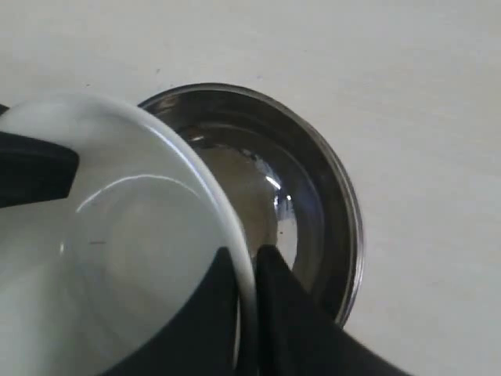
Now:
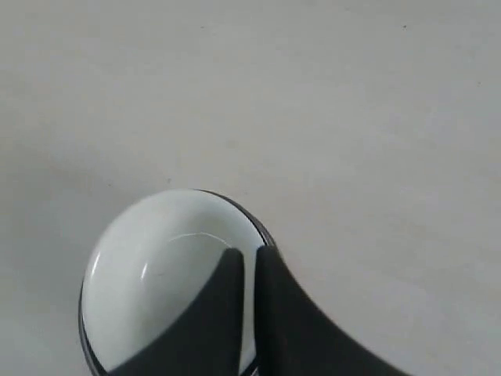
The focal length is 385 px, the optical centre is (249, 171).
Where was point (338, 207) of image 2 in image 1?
[387, 82]
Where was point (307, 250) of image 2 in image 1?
[344, 146]
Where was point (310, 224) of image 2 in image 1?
[346, 110]
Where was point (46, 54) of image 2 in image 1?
out of view
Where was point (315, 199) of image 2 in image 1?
[353, 74]
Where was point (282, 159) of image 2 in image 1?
[301, 22]
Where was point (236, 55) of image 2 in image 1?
out of view
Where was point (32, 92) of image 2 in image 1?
out of view
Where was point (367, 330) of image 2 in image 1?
[432, 245]
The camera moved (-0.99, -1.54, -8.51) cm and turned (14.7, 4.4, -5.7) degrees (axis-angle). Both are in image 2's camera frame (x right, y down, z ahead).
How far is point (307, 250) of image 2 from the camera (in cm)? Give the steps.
Same point in image 1: (344, 146)
Lens distortion: small
Corrected for the turn = (344, 146) rotated by (-14.7, -4.4, 5.7) degrees = (312, 253)
Parallax in x = 312 - 307 = 5 px, too small to triangulate
Depth: about 31.5 cm
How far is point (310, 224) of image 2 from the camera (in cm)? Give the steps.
Same point in image 1: (346, 110)
Lens distortion: small
Corrected for the turn = (346, 110) rotated by (-14.7, -4.4, 5.7) degrees = (315, 218)
Parallax in y = 218 - 224 = -6 px, too small to triangulate
Depth: about 32.2 cm
